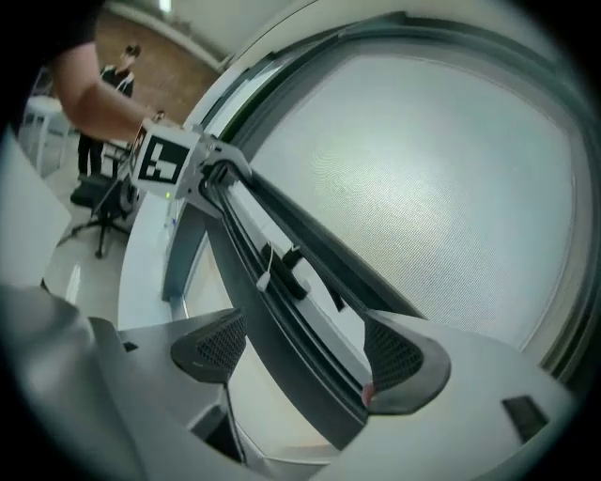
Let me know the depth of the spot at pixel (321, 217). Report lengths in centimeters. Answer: The camera is 23.6 cm from the spot at pixel (321, 217).
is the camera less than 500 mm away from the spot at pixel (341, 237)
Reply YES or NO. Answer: YES
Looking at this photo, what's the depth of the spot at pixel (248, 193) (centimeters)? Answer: Close to 38.5 cm.
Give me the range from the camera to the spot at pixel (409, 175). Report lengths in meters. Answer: 0.171 m, roughly.
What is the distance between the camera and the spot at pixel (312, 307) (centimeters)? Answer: I'd estimate 20.4 cm.
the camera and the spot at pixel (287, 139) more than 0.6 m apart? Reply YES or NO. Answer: NO
